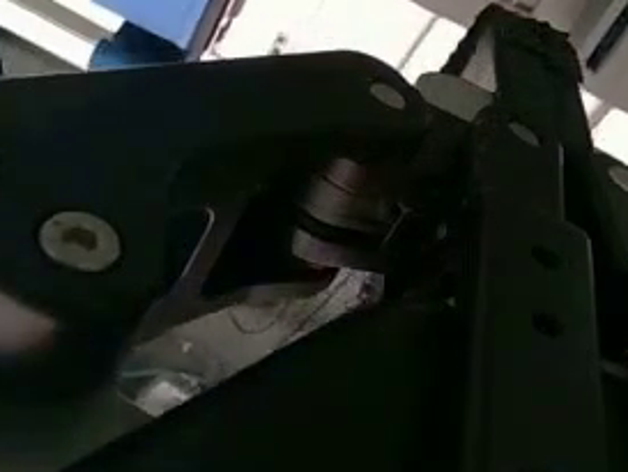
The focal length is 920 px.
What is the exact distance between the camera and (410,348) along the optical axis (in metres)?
0.09

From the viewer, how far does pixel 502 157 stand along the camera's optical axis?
108 millimetres

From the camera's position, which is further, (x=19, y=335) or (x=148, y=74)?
(x=148, y=74)

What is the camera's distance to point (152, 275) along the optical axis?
77mm

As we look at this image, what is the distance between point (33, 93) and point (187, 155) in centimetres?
1.5

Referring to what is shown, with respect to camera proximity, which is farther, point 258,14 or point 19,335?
point 258,14

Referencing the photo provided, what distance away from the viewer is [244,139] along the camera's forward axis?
3.79 inches

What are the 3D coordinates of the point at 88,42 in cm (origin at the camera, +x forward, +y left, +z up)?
(37.3, 8.9, 7.7)

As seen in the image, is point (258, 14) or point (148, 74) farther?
point (258, 14)

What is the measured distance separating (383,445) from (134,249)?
2.6 cm

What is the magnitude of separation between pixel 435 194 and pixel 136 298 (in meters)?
0.05

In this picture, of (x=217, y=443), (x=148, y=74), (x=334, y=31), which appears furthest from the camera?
(x=334, y=31)

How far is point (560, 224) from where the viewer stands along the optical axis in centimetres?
9.7

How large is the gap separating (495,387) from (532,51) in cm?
9.0

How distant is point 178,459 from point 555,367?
0.03 meters

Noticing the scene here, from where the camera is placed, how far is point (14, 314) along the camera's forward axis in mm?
72

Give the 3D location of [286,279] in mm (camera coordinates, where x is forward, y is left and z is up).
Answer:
(112, 3, -5)

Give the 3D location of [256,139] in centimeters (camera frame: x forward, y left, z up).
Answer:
(9.7, 0.6, 1.0)

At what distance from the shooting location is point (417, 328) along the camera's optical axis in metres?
0.09

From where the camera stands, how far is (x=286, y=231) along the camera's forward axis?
11.1cm

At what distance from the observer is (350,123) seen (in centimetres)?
10.5

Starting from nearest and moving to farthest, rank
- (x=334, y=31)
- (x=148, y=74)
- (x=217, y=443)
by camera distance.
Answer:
1. (x=217, y=443)
2. (x=148, y=74)
3. (x=334, y=31)
